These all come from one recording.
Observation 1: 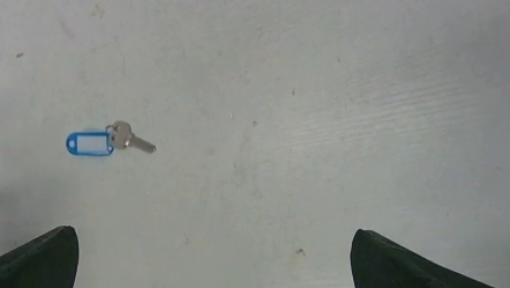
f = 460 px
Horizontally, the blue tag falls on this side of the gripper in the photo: left
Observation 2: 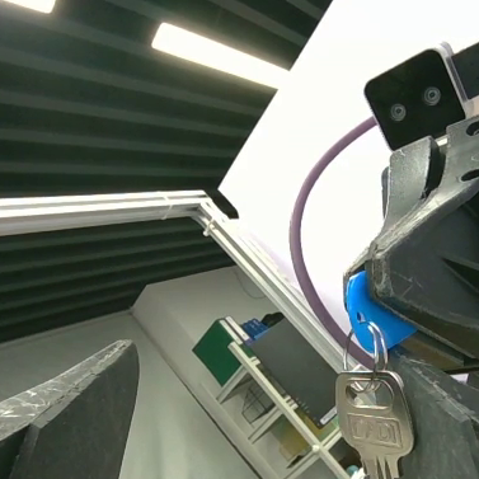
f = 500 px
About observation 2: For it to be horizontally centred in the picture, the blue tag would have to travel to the left.
